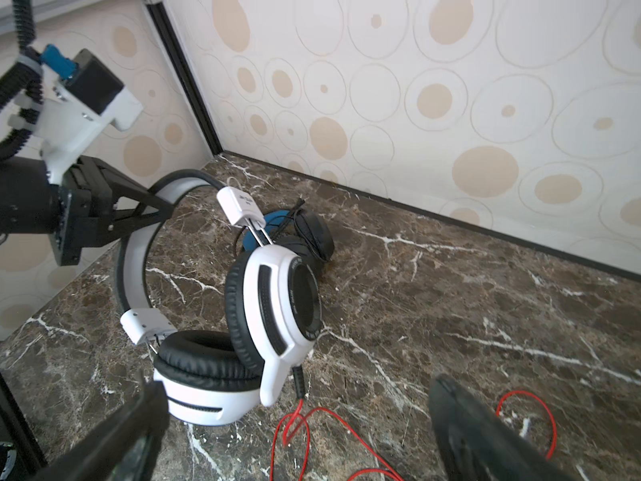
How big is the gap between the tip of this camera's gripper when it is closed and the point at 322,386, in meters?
0.364

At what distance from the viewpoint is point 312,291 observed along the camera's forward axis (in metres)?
0.222

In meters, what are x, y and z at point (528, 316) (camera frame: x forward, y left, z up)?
(0.458, -0.329, -0.113)

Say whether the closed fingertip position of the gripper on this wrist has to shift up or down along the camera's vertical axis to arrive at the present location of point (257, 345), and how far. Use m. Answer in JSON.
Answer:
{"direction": "down", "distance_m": 0.019}

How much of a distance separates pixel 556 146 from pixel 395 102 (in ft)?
0.848

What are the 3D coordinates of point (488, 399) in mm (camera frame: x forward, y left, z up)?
(394, -230, -206)

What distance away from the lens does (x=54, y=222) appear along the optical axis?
0.200 meters

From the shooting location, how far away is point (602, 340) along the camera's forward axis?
1.402 feet

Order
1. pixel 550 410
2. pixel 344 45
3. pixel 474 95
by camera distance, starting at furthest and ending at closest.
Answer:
pixel 344 45
pixel 474 95
pixel 550 410

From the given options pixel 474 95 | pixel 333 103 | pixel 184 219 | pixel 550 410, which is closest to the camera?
pixel 550 410

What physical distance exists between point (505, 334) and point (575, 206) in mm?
241

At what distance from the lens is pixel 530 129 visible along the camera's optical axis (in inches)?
17.51

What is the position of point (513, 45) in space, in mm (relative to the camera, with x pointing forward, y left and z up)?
(385, -261, 249)

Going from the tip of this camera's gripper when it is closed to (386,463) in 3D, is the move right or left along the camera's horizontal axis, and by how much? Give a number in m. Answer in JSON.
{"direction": "right", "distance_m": 0.092}

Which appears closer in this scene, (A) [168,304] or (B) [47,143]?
(B) [47,143]

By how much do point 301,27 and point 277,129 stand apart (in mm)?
247

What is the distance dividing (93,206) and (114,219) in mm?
47

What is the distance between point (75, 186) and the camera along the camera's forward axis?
7.46 inches

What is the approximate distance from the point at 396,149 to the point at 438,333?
0.348 m

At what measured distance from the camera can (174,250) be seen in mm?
621

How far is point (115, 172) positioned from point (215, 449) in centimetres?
37.3

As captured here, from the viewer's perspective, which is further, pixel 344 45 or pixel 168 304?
pixel 168 304

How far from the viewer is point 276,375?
187 millimetres

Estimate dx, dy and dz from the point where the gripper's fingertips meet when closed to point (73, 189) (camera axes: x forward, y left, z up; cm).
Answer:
(9.0, 17.4, 8.4)

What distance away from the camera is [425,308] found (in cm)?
48.1

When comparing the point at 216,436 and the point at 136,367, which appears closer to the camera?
the point at 216,436

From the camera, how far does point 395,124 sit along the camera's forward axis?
55.0cm
